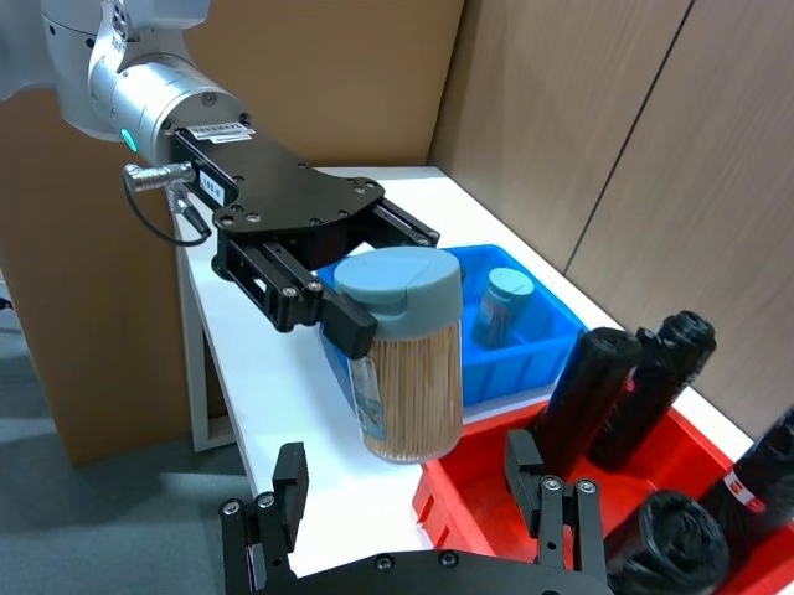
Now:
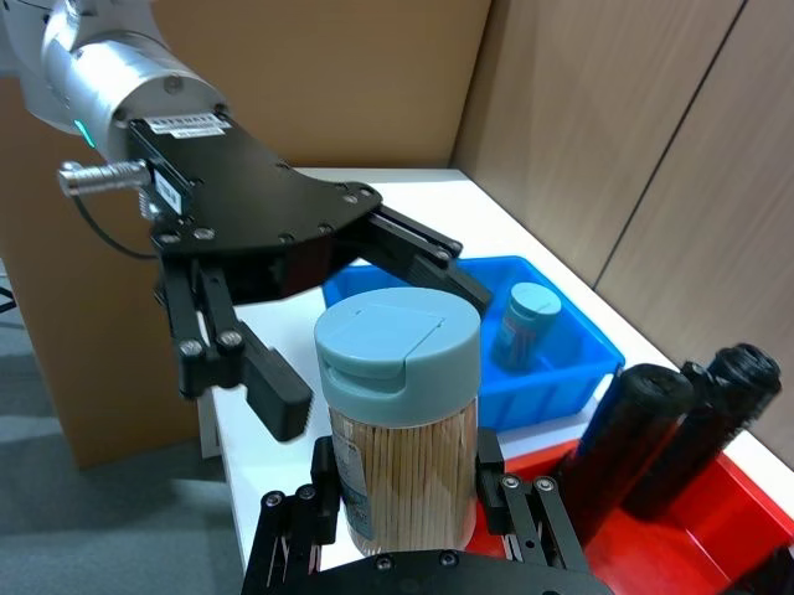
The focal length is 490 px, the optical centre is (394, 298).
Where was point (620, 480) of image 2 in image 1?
[585, 427]
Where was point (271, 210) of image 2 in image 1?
[299, 200]
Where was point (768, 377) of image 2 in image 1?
[705, 337]
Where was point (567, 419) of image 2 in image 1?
[542, 389]
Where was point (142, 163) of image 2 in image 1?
[188, 164]
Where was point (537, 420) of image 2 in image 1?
[515, 390]
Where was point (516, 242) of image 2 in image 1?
[492, 233]
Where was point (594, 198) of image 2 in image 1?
[562, 191]
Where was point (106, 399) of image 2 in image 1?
[99, 397]
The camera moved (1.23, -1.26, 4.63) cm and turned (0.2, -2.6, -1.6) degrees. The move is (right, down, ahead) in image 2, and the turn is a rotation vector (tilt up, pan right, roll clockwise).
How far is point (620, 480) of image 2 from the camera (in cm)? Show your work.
Match in image 1: (585, 427)
Lens distortion: small
Corrected for the turn = (585, 427) rotated by (-0.2, 2.6, 1.6) degrees = (607, 437)
Shift in y = 437 - 480 = -43 px
Pixels from centre = 437 - 298 = 139 px
Depth = (focal length × move down - pixels from centre × move ahead) / shift = (490 × (-1.26) - 139 × 4.63) / (-43) = (-617.4 - 643.57) / (-43) = -1260.97 / (-43) = 29.3 cm
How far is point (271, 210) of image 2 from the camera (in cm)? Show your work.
Match in image 1: (299, 200)
Lens distortion: small
Corrected for the turn = (299, 200) rotated by (-0.2, 2.6, 1.6) degrees = (325, 200)
Shift in x = 325 - 271 = 54 px
Pixels from centre = 325 - 394 = -69 px
Depth = (focal length × move right - pixels from centre × move ahead) / shift = (490 × 1.23 - (-69) × 4.63) / 54 = (602.7 - (-319.47)) / 54 = 922.17 / 54 = 17.1 cm
